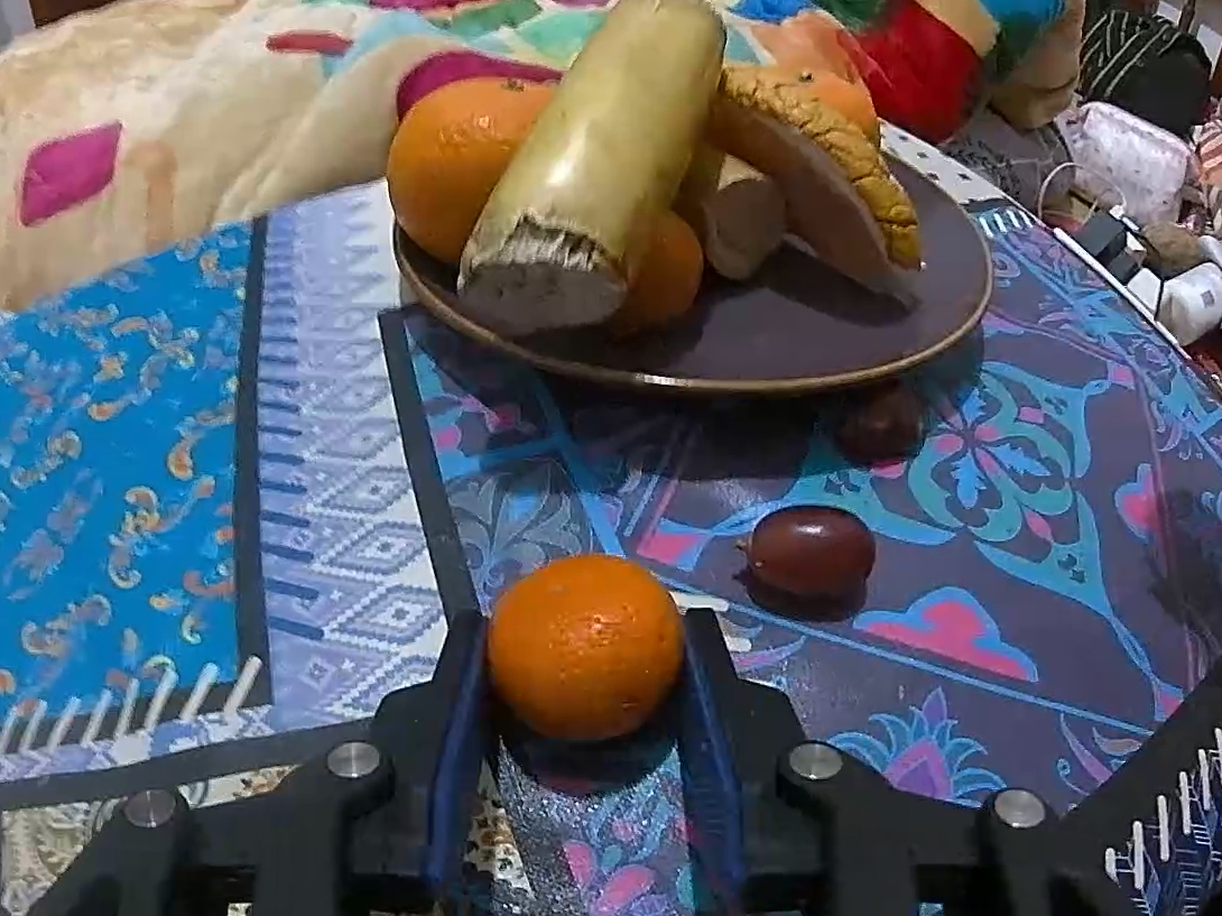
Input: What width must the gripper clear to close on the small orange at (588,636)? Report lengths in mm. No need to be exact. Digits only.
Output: 32
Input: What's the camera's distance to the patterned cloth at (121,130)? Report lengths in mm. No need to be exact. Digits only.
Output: 384
